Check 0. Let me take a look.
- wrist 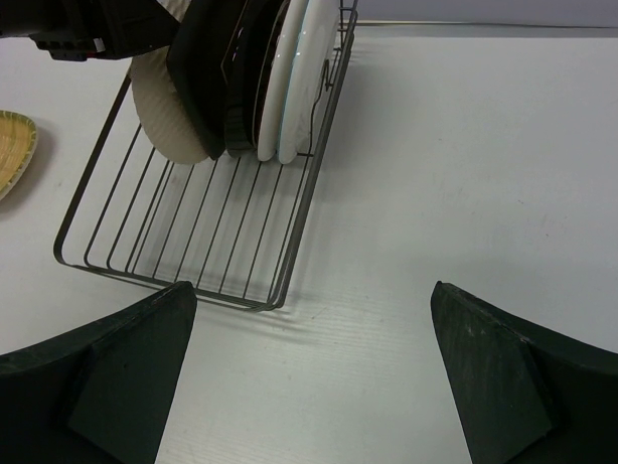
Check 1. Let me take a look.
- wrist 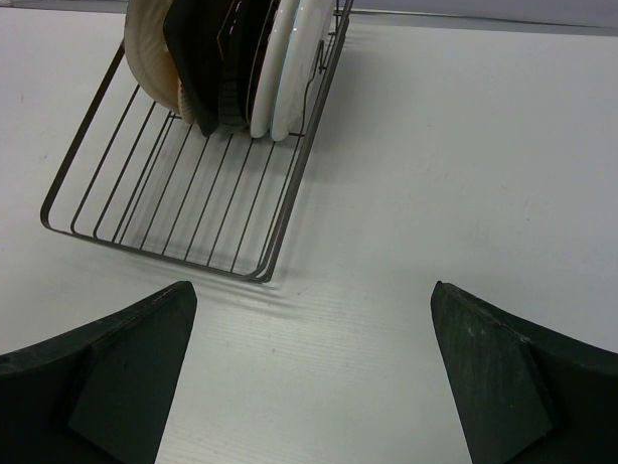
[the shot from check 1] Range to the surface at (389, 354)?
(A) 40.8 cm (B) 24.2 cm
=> (A)
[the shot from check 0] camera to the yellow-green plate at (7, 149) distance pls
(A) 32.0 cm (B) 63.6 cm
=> (B)
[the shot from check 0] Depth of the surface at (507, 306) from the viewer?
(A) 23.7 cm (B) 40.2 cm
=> (B)
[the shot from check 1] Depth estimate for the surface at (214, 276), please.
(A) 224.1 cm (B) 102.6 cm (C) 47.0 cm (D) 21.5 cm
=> (C)
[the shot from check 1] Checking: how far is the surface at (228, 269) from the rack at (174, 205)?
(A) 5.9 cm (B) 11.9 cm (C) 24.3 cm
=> (B)
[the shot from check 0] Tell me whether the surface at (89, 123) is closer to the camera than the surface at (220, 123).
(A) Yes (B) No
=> (B)
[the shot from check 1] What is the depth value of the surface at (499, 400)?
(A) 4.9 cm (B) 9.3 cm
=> (B)
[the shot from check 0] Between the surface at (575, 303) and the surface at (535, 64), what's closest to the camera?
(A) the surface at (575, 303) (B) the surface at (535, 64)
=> (A)
